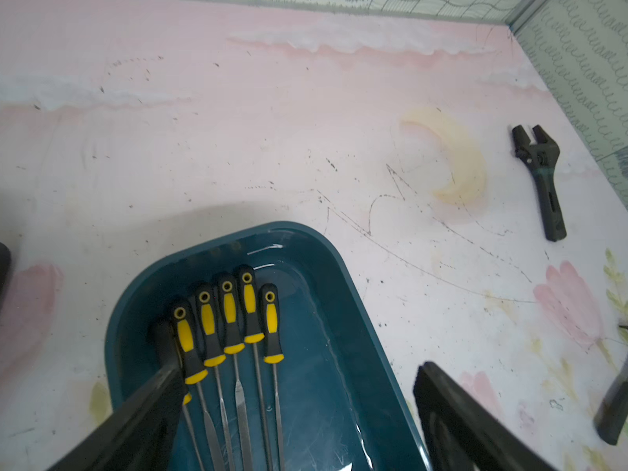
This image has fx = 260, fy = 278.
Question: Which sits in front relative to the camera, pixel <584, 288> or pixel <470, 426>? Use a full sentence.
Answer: Between pixel <584, 288> and pixel <470, 426>, the one closer to the camera is pixel <470, 426>.

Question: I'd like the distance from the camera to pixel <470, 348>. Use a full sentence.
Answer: From where the picture was taken, pixel <470, 348> is about 303 millimetres away.

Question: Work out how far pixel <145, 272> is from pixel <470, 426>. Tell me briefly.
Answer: The distance from pixel <145, 272> to pixel <470, 426> is 177 millimetres.

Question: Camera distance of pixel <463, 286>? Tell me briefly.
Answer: Pixel <463, 286> has a depth from the camera of 327 millimetres.

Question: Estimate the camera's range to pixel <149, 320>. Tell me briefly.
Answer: Pixel <149, 320> sits 200 millimetres from the camera.

